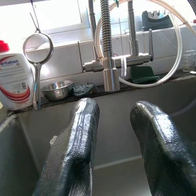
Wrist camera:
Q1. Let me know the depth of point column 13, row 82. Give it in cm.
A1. 39.4 centimetres

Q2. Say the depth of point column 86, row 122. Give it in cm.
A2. 7.0 centimetres

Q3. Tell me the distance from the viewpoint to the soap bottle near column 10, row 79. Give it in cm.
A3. 39.2 centimetres

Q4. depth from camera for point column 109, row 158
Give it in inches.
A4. 19.2 inches

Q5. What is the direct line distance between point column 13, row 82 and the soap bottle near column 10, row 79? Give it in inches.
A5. 0.3 inches

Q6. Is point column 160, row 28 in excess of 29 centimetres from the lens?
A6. yes

